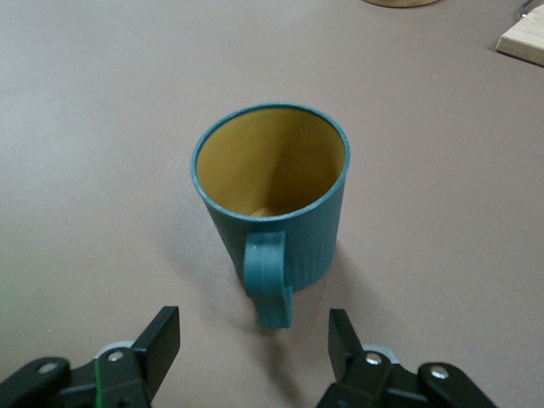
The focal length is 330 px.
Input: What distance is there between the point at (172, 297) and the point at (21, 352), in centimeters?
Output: ~10.2 cm
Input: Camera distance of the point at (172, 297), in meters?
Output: ~0.229 m
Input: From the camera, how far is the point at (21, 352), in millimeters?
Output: ~216 mm
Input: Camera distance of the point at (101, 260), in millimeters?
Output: ~252 mm
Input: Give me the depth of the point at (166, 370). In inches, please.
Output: ~5.4 in
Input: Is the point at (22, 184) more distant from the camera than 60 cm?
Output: nope
